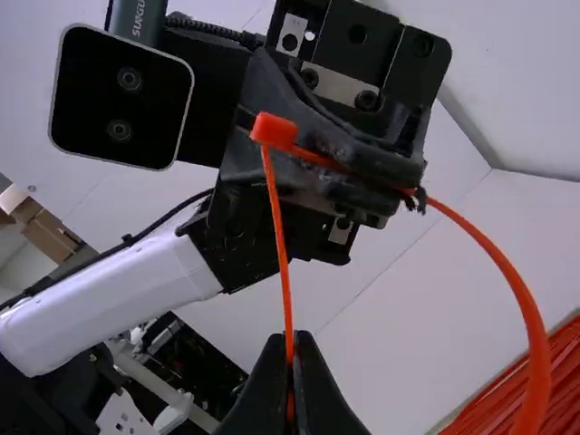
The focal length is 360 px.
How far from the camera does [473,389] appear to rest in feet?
1.585

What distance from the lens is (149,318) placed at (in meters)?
0.262

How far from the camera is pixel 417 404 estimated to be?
531mm

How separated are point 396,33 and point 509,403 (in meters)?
0.478

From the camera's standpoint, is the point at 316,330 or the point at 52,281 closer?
the point at 52,281

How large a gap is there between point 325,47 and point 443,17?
620 millimetres

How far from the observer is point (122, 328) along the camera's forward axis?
0.264 metres

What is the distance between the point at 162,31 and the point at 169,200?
2.237 ft

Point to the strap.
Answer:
(283, 273)

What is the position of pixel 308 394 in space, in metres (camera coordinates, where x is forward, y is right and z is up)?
(0.062, 0.003, -0.030)

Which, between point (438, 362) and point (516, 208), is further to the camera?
point (516, 208)

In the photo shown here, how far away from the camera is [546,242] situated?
22.45 inches

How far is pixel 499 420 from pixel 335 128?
50.4 centimetres

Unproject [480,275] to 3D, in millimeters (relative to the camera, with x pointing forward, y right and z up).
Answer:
(623, 334, -94)

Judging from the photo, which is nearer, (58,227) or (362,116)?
(362,116)

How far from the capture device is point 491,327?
1.746ft

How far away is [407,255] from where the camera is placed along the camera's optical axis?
836 millimetres

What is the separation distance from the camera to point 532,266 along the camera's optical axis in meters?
0.556
